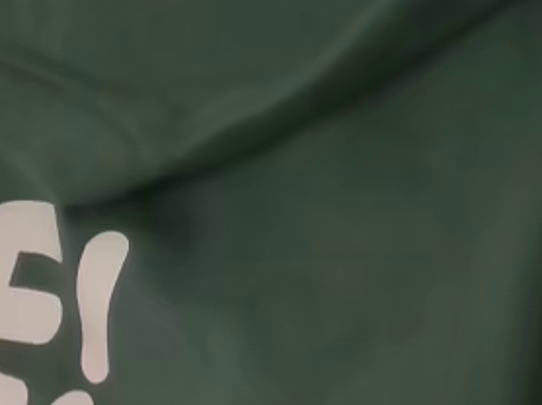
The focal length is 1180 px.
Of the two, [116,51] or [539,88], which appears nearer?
[539,88]

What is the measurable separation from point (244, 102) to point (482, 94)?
0.194 feet

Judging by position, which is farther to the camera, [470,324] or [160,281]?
[160,281]

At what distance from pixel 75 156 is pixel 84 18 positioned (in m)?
0.040

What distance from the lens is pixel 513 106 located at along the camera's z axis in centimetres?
24.6

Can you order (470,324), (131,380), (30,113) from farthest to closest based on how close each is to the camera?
(30,113) → (131,380) → (470,324)

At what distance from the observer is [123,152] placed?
292 millimetres

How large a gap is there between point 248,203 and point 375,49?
4.6 centimetres

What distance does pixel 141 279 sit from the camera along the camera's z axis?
0.912 ft

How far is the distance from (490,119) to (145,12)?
0.329 feet

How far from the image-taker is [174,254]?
10.93 inches

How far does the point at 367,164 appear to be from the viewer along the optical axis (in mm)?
260

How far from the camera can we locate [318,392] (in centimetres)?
24.9

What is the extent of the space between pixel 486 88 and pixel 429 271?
0.137 ft

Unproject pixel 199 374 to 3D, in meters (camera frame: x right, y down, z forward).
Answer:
(-0.015, 0.038, 0.262)

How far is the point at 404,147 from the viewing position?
25.7 centimetres

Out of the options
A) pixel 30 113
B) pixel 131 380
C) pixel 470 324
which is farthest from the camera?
pixel 30 113

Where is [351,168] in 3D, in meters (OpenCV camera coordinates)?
(0.018, -0.008, 0.261)

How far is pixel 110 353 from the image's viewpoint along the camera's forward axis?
0.905 ft

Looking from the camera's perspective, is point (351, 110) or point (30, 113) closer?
point (351, 110)

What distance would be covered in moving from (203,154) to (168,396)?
0.056m

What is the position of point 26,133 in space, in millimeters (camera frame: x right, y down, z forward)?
(-63, -18, 308)

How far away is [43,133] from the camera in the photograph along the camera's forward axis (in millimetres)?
304
